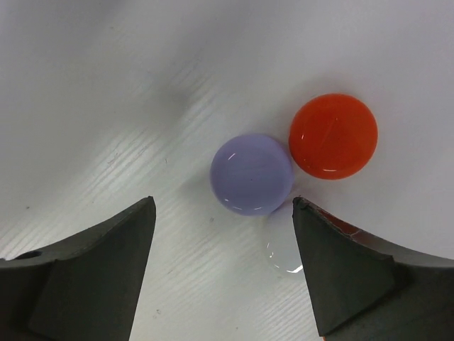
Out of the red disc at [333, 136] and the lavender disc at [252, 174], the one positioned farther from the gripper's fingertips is the red disc.
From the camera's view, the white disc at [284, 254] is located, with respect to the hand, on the right.
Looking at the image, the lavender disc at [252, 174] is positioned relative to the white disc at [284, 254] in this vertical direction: up.
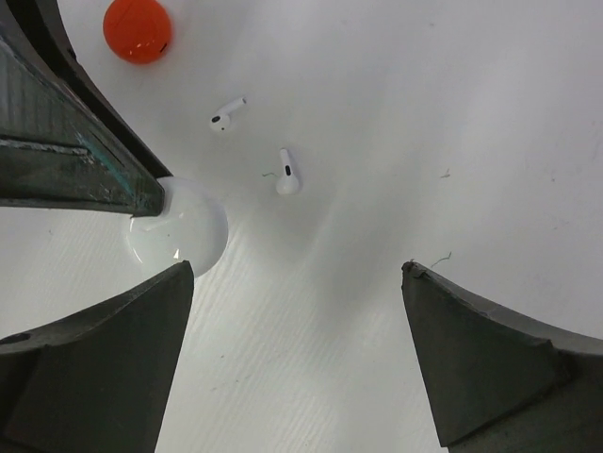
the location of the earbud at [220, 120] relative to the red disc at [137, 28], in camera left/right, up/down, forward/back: 6 centimeters right, 7 centimeters down and 0 centimeters back
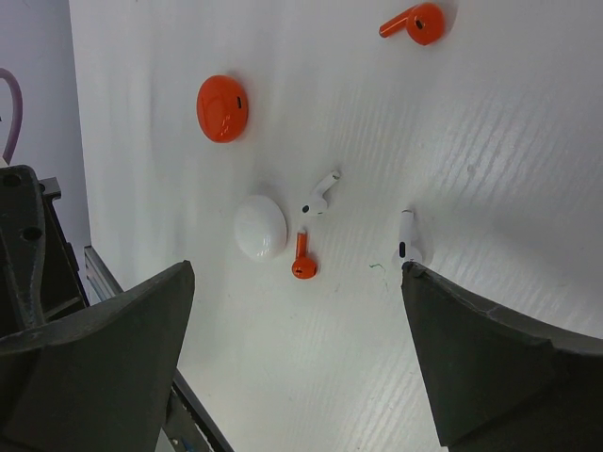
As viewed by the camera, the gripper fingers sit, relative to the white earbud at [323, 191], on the left.
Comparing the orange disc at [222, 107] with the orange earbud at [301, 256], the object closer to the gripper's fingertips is the orange earbud.
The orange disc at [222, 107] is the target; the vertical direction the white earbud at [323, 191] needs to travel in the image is up.
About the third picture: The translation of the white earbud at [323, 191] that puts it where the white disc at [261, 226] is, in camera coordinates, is 4 centimeters left, 2 centimeters down and 3 centimeters forward.
